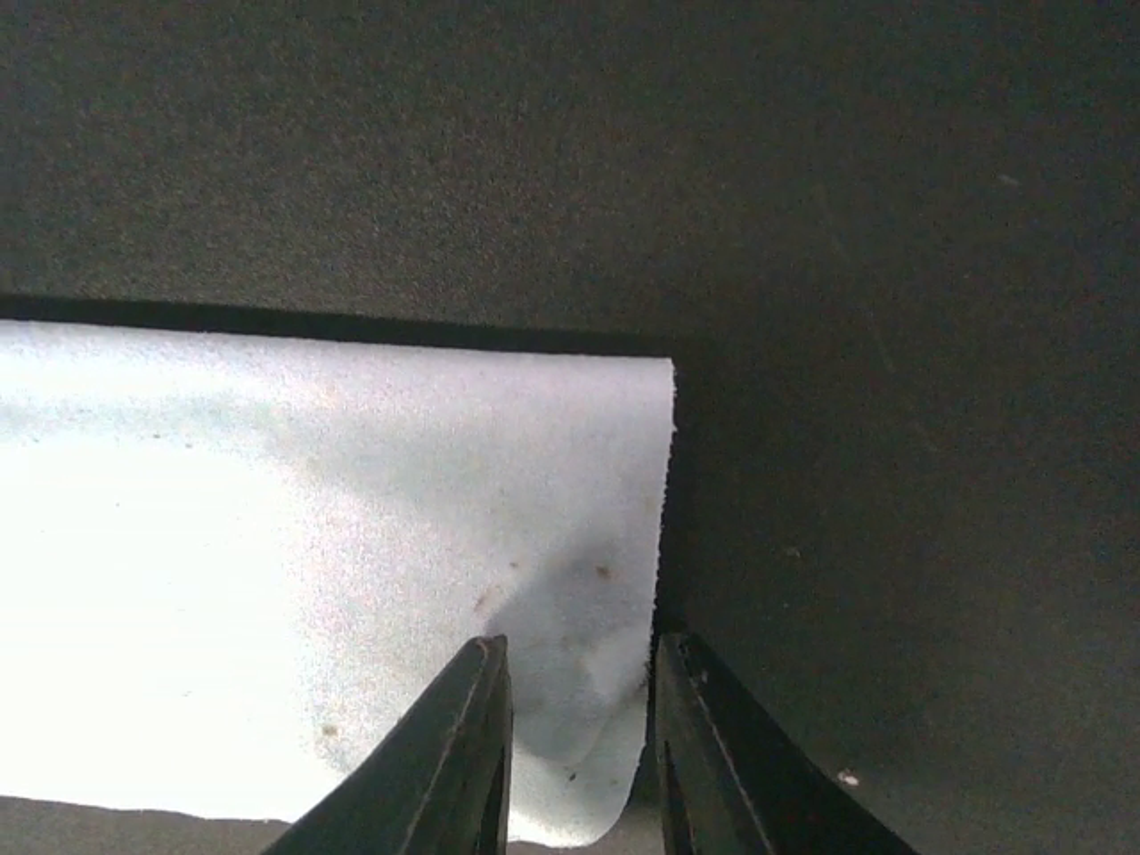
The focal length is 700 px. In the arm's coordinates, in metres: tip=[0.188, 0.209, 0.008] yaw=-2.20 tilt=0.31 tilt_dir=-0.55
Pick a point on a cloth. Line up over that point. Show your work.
Cloth: at (262, 533)
Going straight down, the gripper lands at: (583, 672)
Offset right in the picture ≈ -0.043 m
Offset up in the picture ≈ 0.020 m
Picture right, in the arm's axes = (cos(yaw), sin(yaw)) = (cos(-2.20), sin(-2.20)) = (-0.589, -0.808)
Picture up, in the arm's axes = (-sin(yaw), cos(yaw)) = (0.808, -0.589)
Move = offset right · picture right + offset up · picture up = -0.043 · (-0.589, -0.808) + 0.020 · (0.808, -0.589) = (0.041, 0.023) m
New position = tip + move = (0.188, 0.209) + (0.041, 0.023) = (0.229, 0.232) m
Distance to move = √(0.041² + 0.023²) = 0.047 m
Lined up before the move (within 0.02 m)? 0.047 ≥ 0.02, so no
